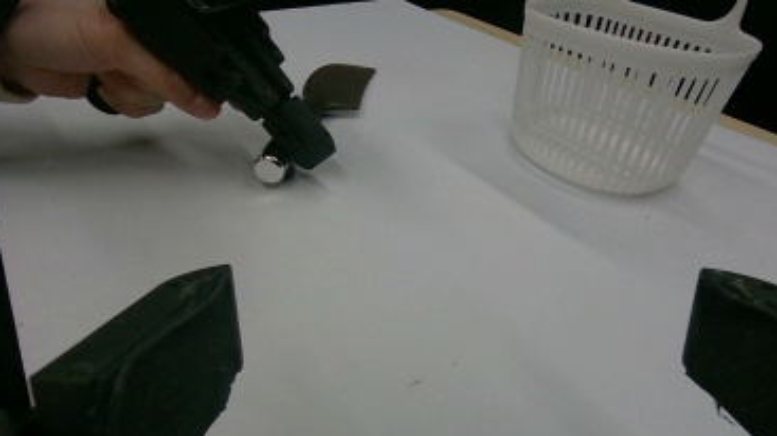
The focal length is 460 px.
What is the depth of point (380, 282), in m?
0.228
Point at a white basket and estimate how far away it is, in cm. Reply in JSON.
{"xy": [629, 73], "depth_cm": 25.3}
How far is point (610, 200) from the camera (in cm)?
30.0
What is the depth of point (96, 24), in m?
0.229
